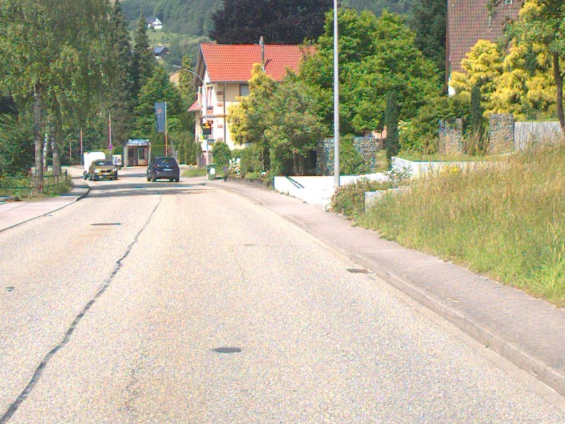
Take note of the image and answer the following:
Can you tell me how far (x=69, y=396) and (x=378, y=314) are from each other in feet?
14.5

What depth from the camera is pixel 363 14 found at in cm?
5783

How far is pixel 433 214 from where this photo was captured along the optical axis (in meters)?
17.2

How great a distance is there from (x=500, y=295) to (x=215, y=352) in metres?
3.81

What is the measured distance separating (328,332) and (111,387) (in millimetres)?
2823

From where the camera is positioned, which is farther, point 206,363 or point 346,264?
point 346,264

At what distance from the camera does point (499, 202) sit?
15064 mm

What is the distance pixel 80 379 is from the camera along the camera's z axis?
288 inches

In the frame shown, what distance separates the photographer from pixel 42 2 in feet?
137

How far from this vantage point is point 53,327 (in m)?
9.62

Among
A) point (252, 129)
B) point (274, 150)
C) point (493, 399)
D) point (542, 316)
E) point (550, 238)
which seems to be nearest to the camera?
point (493, 399)

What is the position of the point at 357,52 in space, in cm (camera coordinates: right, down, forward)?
(426, -870, 5942)

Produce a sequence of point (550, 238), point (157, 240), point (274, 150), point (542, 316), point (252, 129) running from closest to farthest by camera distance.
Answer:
1. point (542, 316)
2. point (550, 238)
3. point (157, 240)
4. point (274, 150)
5. point (252, 129)

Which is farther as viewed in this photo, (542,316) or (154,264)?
(154,264)

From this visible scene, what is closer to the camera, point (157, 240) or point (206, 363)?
point (206, 363)

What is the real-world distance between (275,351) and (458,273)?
527 cm

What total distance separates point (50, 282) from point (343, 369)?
6606 millimetres

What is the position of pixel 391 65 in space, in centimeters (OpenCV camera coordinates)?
(583, -748, 5564)

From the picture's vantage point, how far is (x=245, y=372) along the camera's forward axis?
301 inches

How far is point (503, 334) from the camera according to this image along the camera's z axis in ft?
29.0

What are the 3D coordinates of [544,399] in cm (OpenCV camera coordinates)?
(170, 116, 692)

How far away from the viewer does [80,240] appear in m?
20.4

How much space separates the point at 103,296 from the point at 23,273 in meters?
3.32
